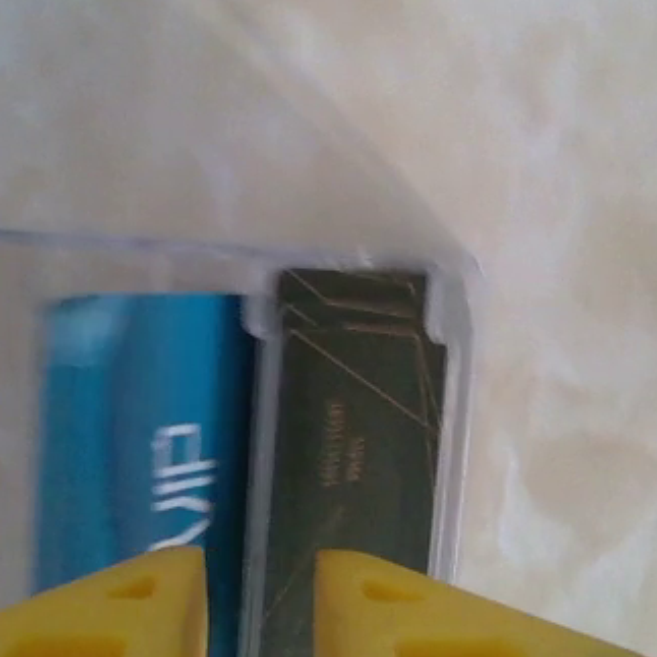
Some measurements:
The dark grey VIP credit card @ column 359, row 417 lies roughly 46 mm from the fingertips.
